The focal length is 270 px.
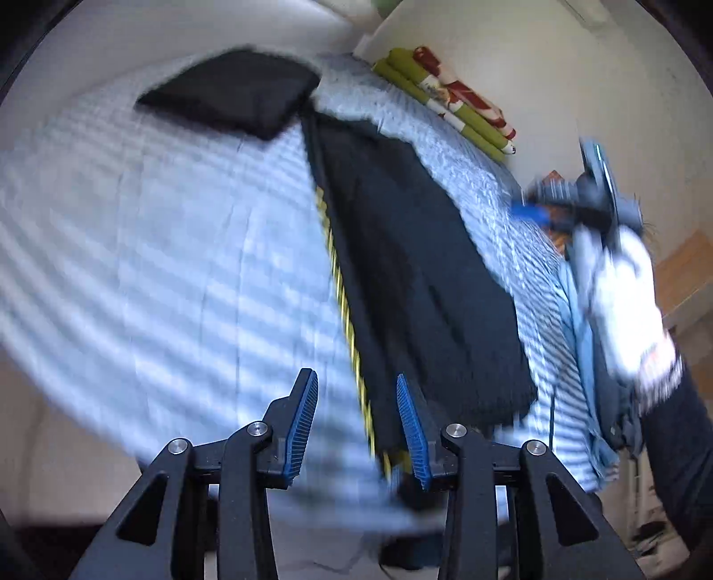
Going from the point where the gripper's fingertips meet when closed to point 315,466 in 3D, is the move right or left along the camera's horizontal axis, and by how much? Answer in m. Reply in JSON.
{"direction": "left", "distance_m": 0.026}

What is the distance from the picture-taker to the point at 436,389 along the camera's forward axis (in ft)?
0.718

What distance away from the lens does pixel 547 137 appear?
132.1cm

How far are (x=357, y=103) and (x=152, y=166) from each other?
0.534 meters

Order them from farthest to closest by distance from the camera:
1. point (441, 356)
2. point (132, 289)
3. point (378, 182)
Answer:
point (378, 182), point (441, 356), point (132, 289)

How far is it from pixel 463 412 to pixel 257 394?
6.96 inches

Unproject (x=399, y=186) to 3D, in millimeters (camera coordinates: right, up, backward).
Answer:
(56, 161, -353)

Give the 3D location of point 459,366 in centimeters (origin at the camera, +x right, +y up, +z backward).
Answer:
(9.6, -6.1, -24.4)

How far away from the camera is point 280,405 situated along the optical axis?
89 mm

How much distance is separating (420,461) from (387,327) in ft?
0.513

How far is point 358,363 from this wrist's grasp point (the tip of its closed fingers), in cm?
6.7

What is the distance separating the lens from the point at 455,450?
68 mm

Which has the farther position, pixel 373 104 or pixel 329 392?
pixel 373 104

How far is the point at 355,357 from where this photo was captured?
197 millimetres

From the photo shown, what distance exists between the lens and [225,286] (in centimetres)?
17.1

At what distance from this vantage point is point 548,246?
0.875 metres

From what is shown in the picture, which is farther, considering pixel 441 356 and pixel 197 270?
pixel 441 356

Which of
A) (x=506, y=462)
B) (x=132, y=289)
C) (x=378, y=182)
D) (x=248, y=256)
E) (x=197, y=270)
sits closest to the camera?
(x=506, y=462)

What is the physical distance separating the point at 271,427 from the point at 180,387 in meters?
0.088

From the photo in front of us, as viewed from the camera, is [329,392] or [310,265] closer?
[329,392]

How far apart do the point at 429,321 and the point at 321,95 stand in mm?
518

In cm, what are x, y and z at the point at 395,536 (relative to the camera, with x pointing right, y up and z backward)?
(2.5, -16.2, -13.7)

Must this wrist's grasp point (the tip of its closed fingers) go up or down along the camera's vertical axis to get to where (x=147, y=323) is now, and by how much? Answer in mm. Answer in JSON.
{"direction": "up", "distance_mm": 22}

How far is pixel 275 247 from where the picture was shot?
20.9 centimetres

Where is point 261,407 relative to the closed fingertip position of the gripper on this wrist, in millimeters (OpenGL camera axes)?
(-57, -26, -15)

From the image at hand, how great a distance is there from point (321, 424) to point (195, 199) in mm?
201

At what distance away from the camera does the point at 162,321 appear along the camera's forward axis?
134 mm
